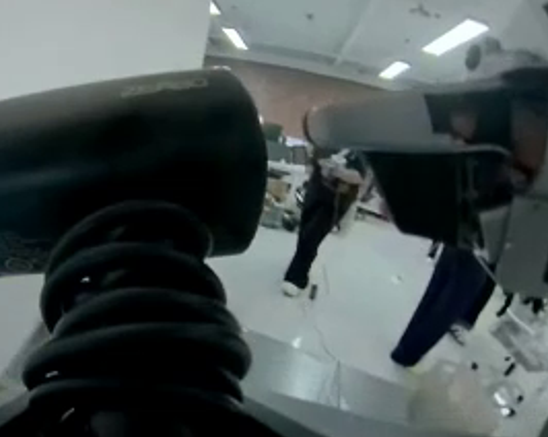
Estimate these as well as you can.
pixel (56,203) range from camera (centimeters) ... 8.4
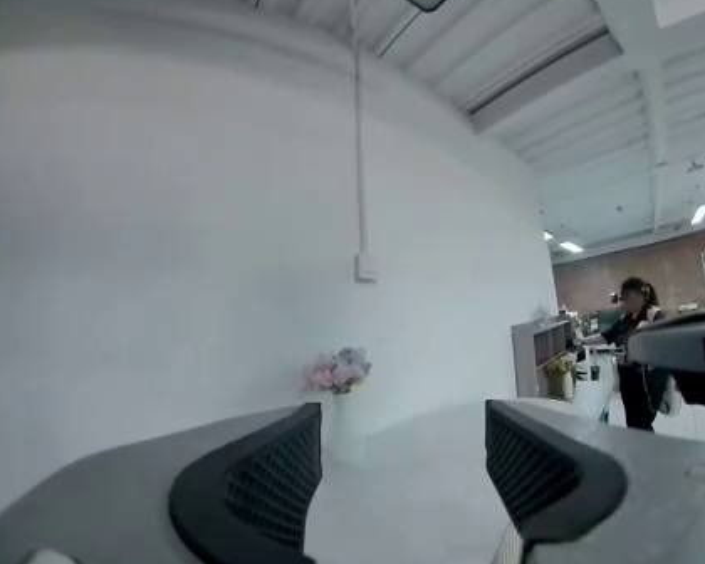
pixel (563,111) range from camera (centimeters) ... 128.4
